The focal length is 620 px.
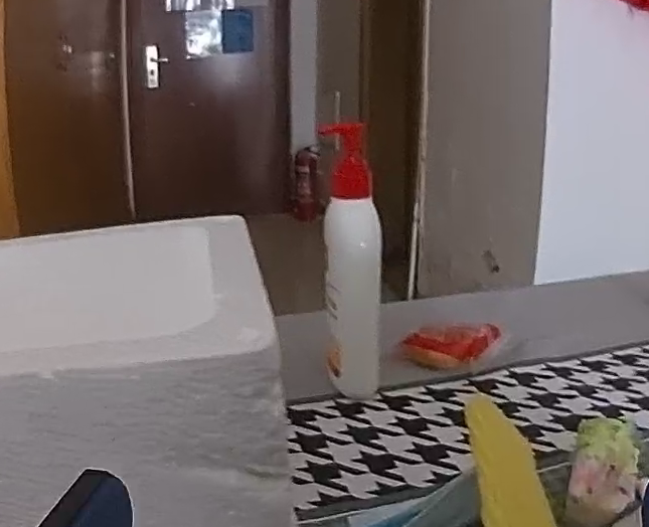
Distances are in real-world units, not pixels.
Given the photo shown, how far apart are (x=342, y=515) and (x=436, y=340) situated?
0.654 feet

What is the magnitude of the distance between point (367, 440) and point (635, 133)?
54.52 inches

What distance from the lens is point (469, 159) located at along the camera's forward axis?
72.17 inches

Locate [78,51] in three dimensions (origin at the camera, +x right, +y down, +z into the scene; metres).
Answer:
(-0.916, -0.781, 2.070)

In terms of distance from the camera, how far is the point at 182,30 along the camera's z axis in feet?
11.493

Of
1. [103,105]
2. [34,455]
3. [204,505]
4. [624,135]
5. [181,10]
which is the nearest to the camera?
[34,455]

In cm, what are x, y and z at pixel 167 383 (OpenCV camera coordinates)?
(-4.6, 3.4, 17.4)

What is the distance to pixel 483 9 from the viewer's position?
163.5cm

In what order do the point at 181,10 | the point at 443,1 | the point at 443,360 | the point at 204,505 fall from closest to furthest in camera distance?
the point at 204,505
the point at 443,360
the point at 443,1
the point at 181,10

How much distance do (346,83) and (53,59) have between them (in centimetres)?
172.4

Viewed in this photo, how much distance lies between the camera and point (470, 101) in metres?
1.786

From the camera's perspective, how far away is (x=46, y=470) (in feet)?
0.559

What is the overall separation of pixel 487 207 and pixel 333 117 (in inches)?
72.76

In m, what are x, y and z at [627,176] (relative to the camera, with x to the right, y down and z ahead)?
(0.791, -0.237, 1.482)

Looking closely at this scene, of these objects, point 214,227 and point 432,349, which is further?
point 432,349

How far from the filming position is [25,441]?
166 mm

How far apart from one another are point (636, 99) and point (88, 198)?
191.0cm

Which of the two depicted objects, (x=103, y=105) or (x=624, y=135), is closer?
(x=624, y=135)

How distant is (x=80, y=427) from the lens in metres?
0.170

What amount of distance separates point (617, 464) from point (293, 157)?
11.987 feet

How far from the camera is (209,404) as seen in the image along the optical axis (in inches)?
7.04

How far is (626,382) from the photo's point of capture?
0.447m

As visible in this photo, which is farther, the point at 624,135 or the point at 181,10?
the point at 181,10
